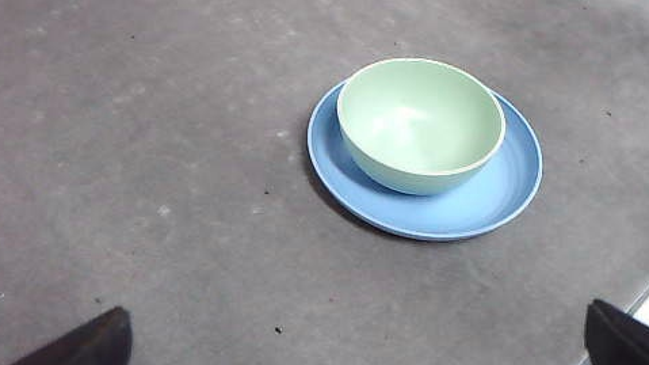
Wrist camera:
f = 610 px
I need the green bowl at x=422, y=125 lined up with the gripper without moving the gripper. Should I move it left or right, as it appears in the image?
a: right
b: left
b
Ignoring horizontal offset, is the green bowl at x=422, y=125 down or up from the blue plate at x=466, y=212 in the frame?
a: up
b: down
a
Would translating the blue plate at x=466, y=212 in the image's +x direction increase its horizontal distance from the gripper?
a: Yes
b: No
a
